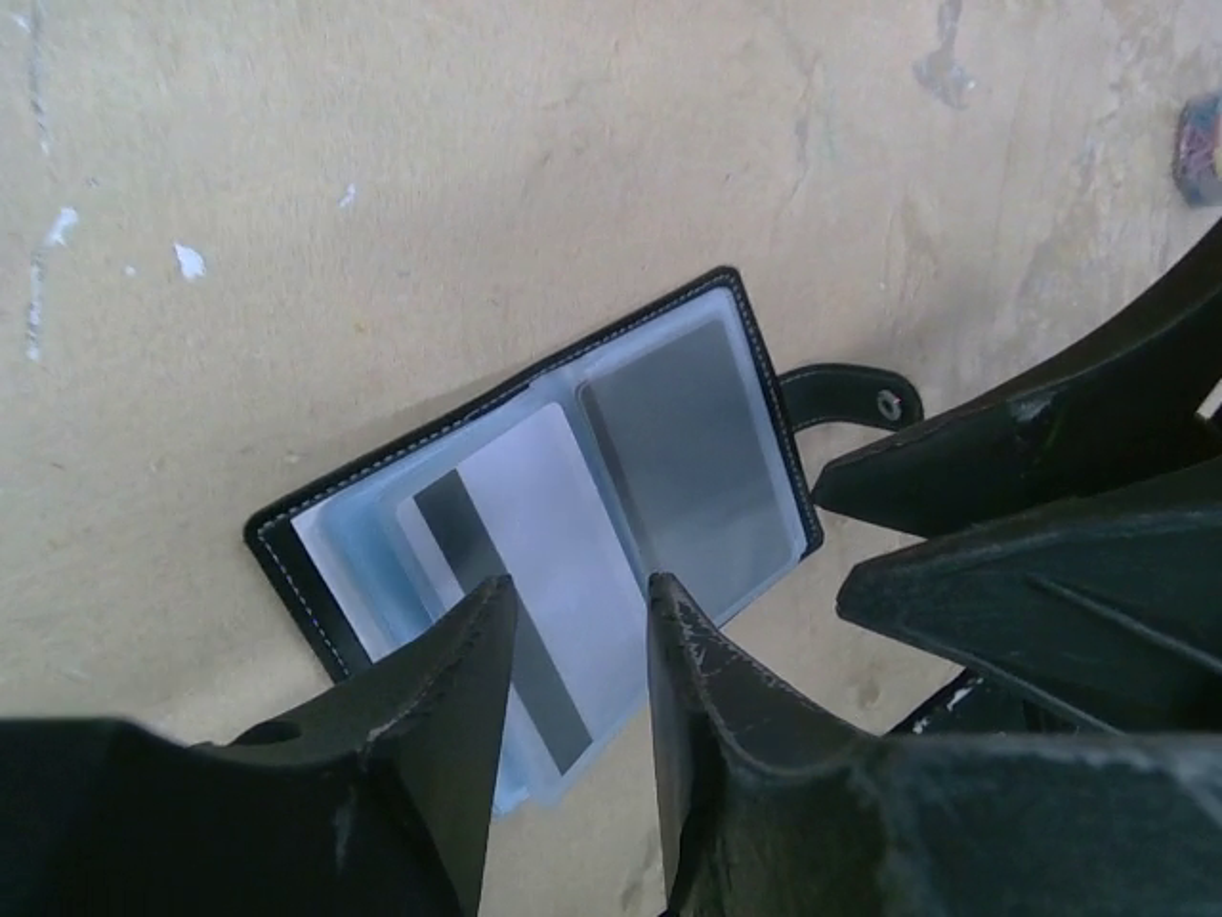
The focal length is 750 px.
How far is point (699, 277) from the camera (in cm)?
22.7
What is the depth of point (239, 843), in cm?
4.1
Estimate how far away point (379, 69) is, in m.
0.17
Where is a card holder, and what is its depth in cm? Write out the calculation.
Position in the image: (634, 457)
Edges: (484, 393), (643, 692)
Span in pixels = sqrt((643 - 484)^2 + (692 - 393)^2) = 339 px
Physical span ≈ 9.5 cm
Distance = focal length * physical span / span in pixels = 750 * 9.5 / 339 = 21.0 cm
